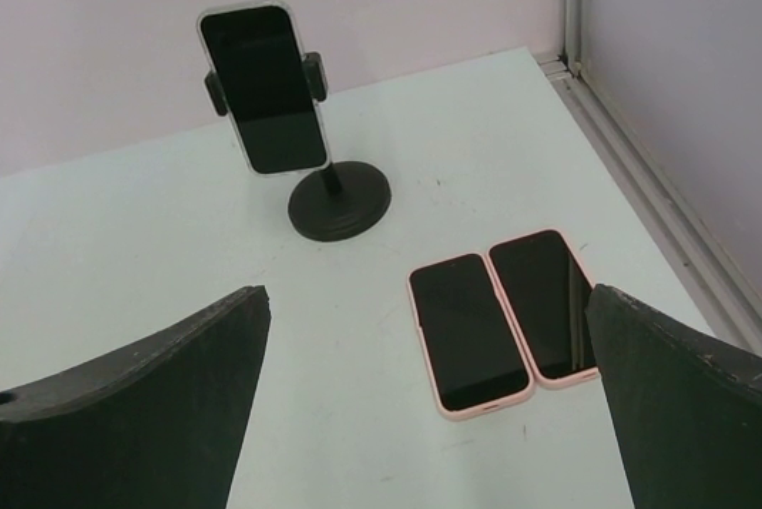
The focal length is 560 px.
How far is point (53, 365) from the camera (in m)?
0.514
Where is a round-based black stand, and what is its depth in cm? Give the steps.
Location: (343, 198)
Opposite edges: (292, 223), (387, 180)
Size in pixels = sqrt((387 - 292)^2 + (223 - 180)^2) = 104 px
Actual size ≈ 10.8 cm
Distance from the camera = focal length * actual size / size in pixels = 560 * 10.8 / 104 = 58.2 cm
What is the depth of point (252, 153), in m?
0.485
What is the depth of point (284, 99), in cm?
45.4
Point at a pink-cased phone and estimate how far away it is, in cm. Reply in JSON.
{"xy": [553, 384], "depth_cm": 41.5}
